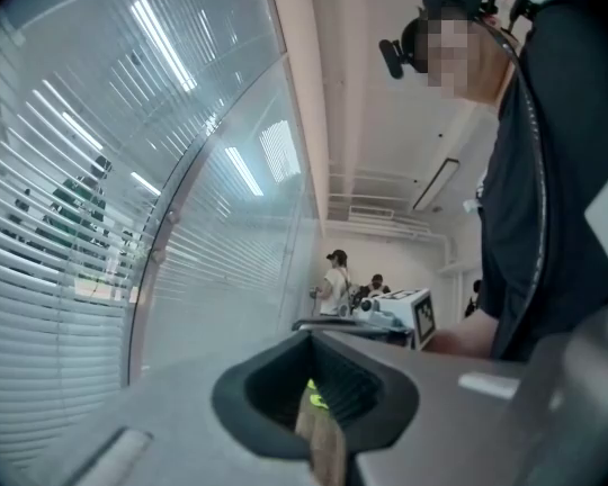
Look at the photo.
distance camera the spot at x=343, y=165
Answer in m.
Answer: 2.842 m.
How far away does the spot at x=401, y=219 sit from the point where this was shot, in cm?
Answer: 330.8 cm.
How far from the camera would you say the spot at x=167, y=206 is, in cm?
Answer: 33.5 cm.
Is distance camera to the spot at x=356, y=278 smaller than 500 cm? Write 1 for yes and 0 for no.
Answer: 1
